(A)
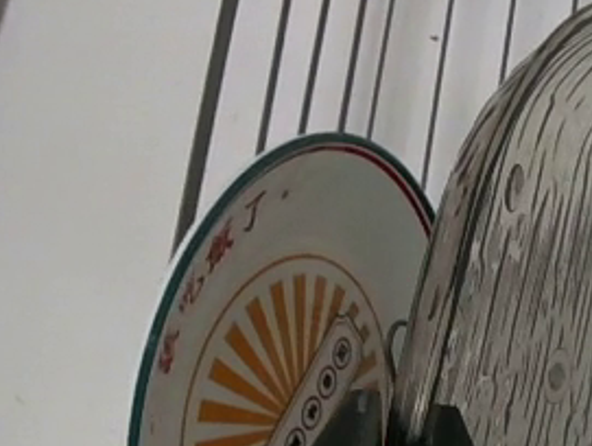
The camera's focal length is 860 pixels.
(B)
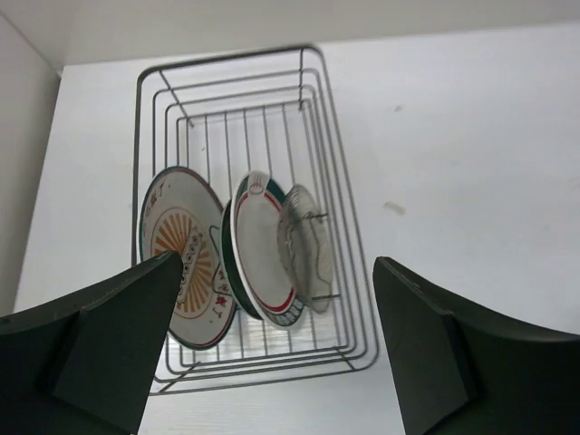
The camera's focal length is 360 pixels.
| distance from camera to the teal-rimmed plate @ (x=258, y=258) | 381 millimeters |
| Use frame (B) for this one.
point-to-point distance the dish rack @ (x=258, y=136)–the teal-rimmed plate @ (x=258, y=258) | 244 millimeters |
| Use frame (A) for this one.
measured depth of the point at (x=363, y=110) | 447 millimeters |
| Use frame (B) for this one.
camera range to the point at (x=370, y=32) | 593 millimeters |
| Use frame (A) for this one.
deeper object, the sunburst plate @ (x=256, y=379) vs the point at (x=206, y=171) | the point at (x=206, y=171) |
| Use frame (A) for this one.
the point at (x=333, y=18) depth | 466 millimeters |
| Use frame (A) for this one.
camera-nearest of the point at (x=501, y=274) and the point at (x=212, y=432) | the point at (x=501, y=274) |
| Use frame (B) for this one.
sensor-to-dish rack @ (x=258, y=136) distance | 553 millimeters |
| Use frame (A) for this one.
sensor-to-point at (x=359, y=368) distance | 339 millimeters |
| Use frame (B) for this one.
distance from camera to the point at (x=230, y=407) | 434 millimeters |
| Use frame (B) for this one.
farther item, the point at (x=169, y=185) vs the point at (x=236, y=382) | the point at (x=236, y=382) |
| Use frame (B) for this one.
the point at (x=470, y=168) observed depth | 513 millimeters |
